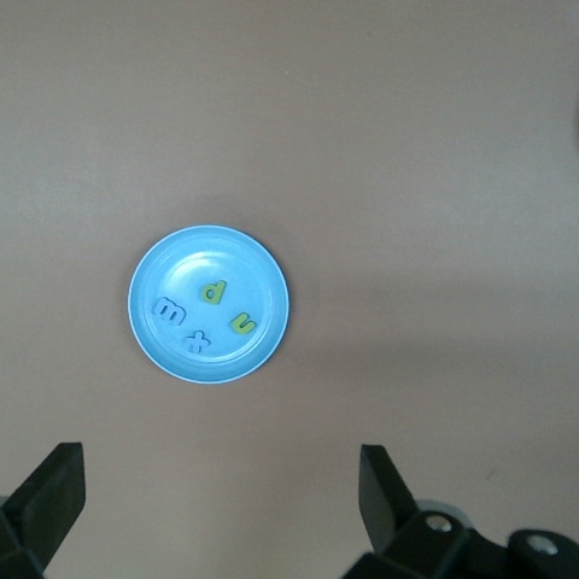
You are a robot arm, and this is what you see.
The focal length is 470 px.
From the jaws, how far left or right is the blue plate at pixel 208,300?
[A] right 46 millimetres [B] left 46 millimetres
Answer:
[B] left 46 millimetres
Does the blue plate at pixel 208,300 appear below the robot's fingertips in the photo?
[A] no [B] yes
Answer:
[A] no
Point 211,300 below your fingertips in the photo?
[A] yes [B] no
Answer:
[B] no
